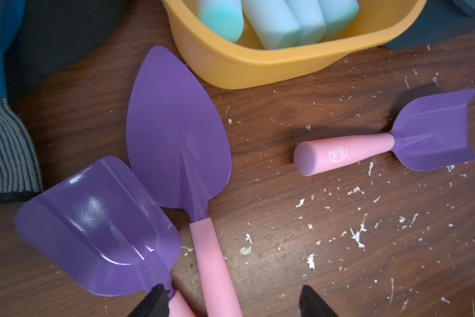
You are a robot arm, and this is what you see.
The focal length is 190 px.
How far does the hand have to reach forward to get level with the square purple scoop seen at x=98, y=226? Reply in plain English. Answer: For the fingertips to be even with the square purple scoop seen at x=98, y=226, the arm must advance 34 mm.
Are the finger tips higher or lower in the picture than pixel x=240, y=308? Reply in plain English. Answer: The finger tips are higher in the picture.
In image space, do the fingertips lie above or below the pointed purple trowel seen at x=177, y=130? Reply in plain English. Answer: In the photo, the fingertips are below the pointed purple trowel seen at x=177, y=130.
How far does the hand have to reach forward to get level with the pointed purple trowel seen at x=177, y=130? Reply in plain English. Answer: For the fingertips to be even with the pointed purple trowel seen at x=177, y=130, the arm must advance 74 mm.
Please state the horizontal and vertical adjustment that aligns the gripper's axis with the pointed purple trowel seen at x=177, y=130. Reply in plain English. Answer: The alignment correction needed for the pointed purple trowel seen at x=177, y=130 in the gripper's own frame is 39 mm to the left and 57 mm up.
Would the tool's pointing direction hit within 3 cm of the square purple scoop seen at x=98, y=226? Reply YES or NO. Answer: NO
